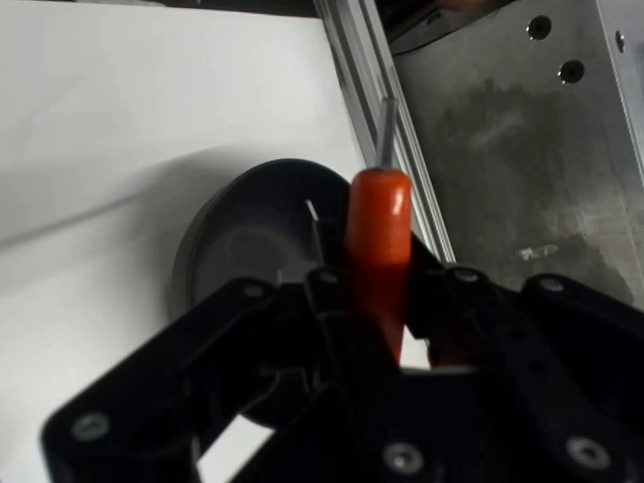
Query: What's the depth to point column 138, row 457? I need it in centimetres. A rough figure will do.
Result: 7
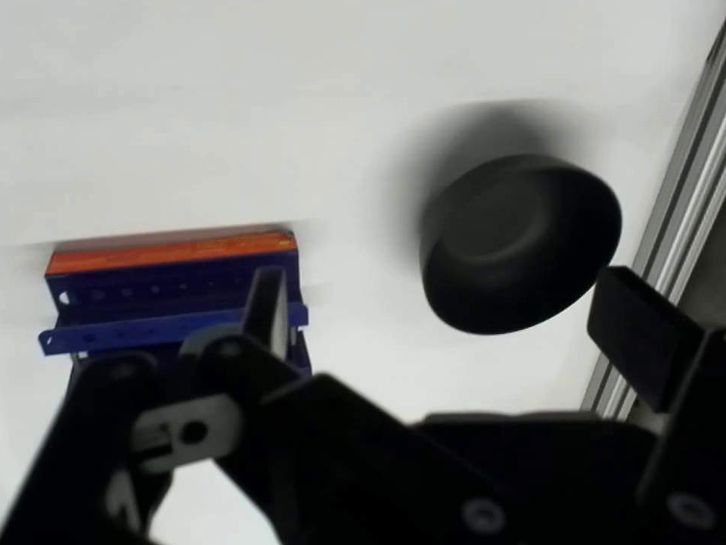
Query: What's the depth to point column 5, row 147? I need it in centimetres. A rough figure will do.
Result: 37
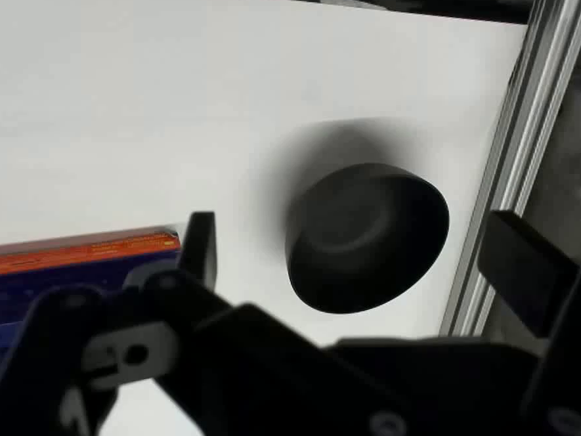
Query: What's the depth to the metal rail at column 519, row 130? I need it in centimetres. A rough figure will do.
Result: 50
